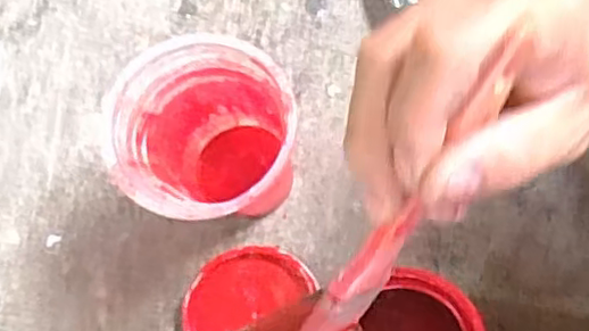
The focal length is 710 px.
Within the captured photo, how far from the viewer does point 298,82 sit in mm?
589

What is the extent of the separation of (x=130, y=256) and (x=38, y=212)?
82mm

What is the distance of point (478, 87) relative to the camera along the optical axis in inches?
7.23

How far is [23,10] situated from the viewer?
2.126 feet

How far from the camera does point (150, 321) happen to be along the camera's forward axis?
0.56 meters

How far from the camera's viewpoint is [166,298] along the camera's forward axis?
1.845ft

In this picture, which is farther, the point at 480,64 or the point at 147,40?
the point at 147,40

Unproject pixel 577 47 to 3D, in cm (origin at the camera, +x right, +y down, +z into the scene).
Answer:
(8.1, -3.4, 19.3)

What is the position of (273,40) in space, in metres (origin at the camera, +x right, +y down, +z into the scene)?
(-0.015, -0.103, 0.606)

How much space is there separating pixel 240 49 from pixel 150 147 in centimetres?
9.7

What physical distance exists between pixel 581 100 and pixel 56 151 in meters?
0.48

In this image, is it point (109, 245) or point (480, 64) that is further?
point (109, 245)

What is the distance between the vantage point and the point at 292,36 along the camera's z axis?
1.986 ft

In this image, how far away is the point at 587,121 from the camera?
0.21 meters

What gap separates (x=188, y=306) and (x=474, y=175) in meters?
0.39

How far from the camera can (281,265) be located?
0.55 m

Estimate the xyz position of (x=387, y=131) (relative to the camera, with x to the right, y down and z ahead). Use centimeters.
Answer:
(2.6, -1.0, 19.7)

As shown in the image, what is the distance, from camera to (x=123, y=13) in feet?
2.08

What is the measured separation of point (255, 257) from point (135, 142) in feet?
0.44

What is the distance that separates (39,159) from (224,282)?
0.594 feet

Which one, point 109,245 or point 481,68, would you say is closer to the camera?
point 481,68
